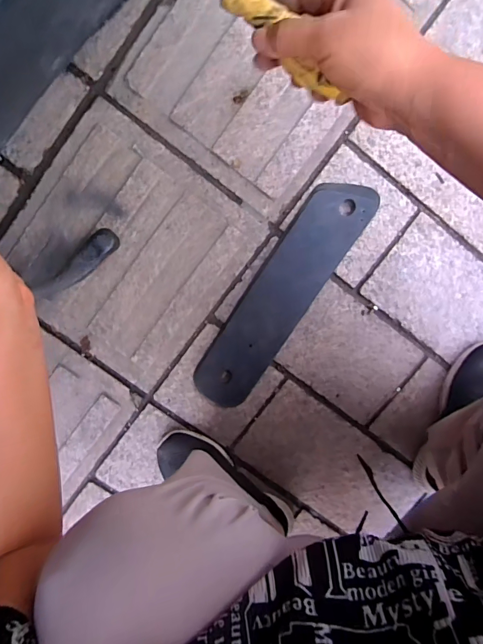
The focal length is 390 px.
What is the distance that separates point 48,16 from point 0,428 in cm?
30.4

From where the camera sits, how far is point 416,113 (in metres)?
0.247

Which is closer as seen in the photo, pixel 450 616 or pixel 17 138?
pixel 450 616

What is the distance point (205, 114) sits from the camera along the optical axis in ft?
1.742

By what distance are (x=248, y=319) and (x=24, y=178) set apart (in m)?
0.367

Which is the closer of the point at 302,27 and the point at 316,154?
the point at 302,27

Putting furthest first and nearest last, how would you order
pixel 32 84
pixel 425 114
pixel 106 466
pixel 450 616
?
pixel 106 466
pixel 32 84
pixel 425 114
pixel 450 616

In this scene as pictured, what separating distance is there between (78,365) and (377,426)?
0.474 meters

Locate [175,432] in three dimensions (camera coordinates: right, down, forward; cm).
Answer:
(-10.0, 16.7, 58.8)

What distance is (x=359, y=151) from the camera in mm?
550

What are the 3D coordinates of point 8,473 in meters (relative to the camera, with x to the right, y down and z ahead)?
(-0.183, 0.119, 0.305)

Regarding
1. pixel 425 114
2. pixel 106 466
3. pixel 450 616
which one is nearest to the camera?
pixel 450 616

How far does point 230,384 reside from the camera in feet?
1.899

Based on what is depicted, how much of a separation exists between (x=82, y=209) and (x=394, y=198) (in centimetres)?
44.7

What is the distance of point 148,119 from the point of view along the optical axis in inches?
21.00

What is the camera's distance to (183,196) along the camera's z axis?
547 mm

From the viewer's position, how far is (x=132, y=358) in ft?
1.895

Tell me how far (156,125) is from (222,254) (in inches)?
7.75

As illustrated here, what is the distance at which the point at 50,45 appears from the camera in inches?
11.41

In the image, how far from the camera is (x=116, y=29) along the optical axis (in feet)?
1.693

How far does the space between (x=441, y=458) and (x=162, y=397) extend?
16.04 inches

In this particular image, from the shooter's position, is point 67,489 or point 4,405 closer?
point 4,405

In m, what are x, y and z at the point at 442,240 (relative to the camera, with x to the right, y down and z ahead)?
(0.298, -0.121, 0.572)
